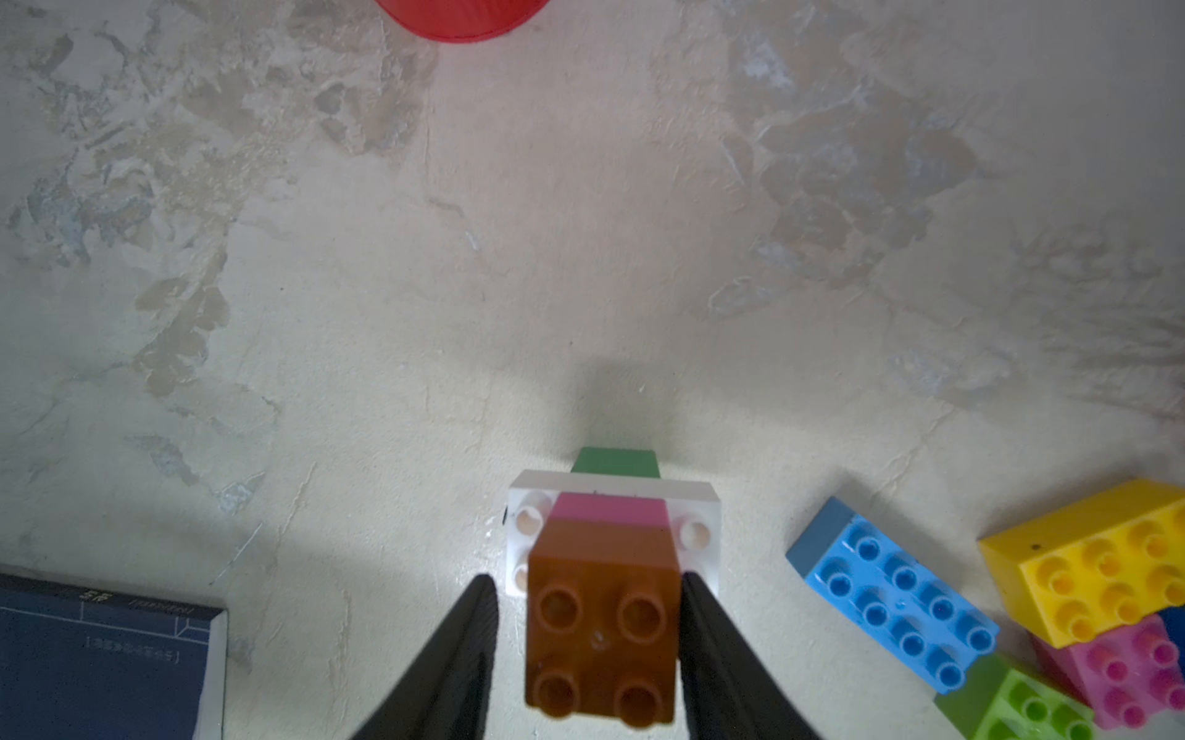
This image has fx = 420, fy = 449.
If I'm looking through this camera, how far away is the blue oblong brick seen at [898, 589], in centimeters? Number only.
15.2
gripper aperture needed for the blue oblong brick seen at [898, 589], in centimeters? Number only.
3.1
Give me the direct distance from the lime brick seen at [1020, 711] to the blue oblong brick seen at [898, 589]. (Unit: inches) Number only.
2.3
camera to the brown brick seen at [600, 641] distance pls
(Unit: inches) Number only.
3.3
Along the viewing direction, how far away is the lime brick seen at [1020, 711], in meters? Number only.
0.150
